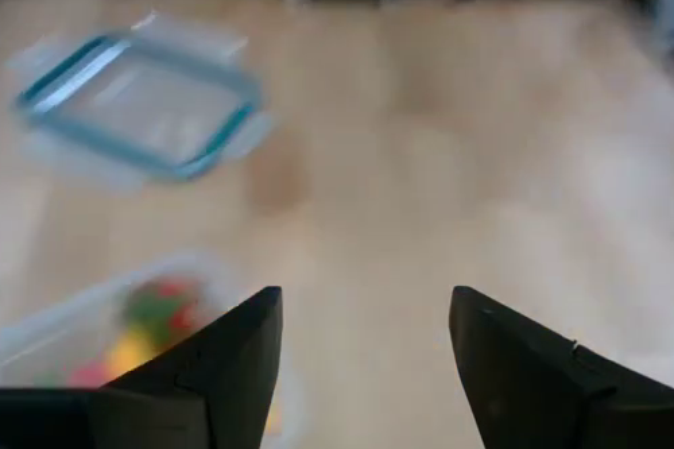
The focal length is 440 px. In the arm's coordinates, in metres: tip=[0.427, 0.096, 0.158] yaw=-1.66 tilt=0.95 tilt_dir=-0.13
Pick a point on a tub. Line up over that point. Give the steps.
Tub: at (96, 340)
Spot straight below the gripper: (332, 429)
Error right in the picture ≈ -0.143 m
Error up in the picture ≈ 0.046 m
Picture right, in the arm's axes = (cos(yaw), sin(yaw)) = (cos(-1.66), sin(-1.66)) = (-0.089, -0.996)
Picture up, in the arm's axes = (-sin(yaw), cos(yaw)) = (0.996, -0.089)
Move = error right * picture right + error up * picture up = -0.143 * (-0.089, -0.996) + 0.046 * (0.996, -0.089) = (0.059, 0.138) m
Goal = tip + move = (0.427, 0.096) + (0.059, 0.138) = (0.486, 0.234) m
Distance to move = sqrt(0.059^2 + 0.138^2) = 0.150 m
Lined up before the move (within 0.02 m)? 0.150 >= 0.02, so no
